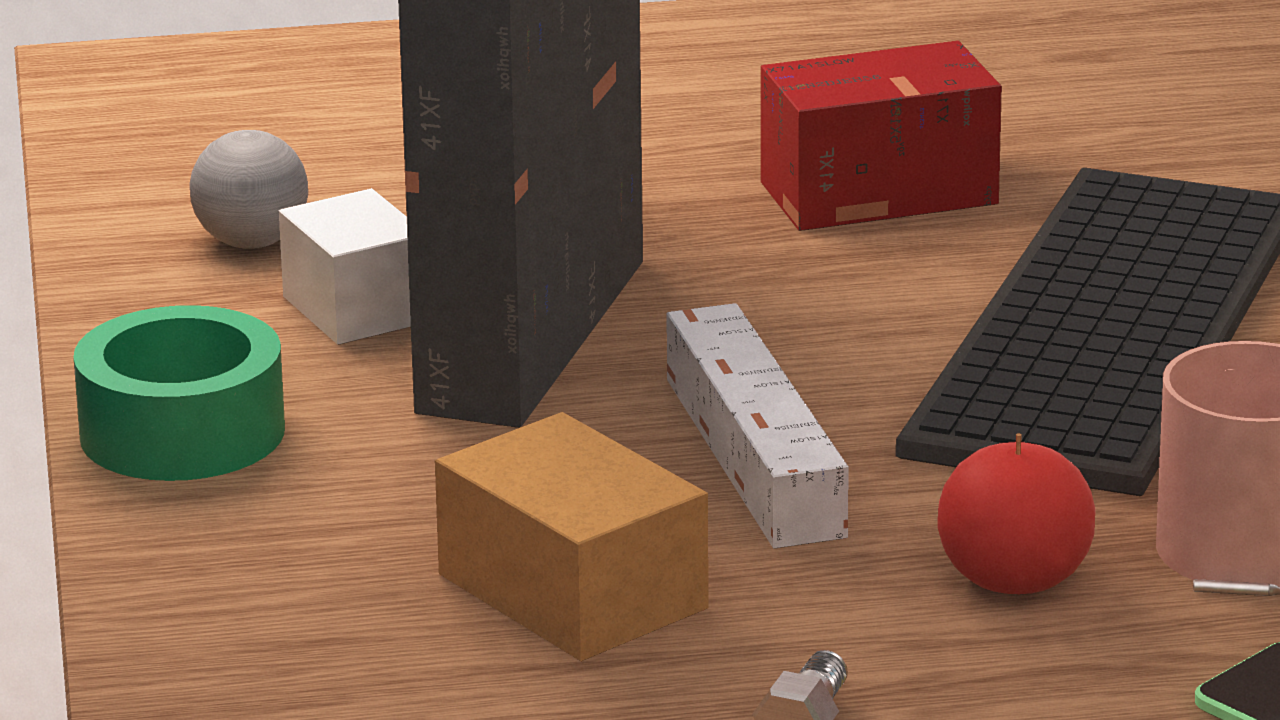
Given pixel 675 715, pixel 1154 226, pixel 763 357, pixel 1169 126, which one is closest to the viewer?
pixel 675 715

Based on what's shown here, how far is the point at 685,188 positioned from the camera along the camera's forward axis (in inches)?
103.10

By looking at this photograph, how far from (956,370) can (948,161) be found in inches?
9.36

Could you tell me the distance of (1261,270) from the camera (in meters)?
2.48

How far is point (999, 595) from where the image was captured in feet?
7.17

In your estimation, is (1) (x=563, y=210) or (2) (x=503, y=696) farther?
(1) (x=563, y=210)

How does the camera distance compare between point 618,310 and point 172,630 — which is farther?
point 618,310

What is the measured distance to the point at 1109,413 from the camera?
7.609ft

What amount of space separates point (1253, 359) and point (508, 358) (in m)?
0.39

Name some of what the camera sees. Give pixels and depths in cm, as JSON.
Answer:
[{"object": "ball", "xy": [246, 187], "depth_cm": 251.0}, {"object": "keyboard", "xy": [1100, 324], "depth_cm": 241.9}]

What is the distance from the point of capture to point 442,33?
2.26 m

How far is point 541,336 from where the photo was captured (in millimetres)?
2363

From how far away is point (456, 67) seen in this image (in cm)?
226.8

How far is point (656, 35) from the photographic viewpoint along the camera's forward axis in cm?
282.8

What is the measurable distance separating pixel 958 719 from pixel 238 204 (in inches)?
24.43

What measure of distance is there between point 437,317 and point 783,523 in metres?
0.23

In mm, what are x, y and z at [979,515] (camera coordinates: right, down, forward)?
(161, 74, 2150)

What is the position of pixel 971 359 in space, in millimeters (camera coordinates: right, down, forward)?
(174, 0, 2377)
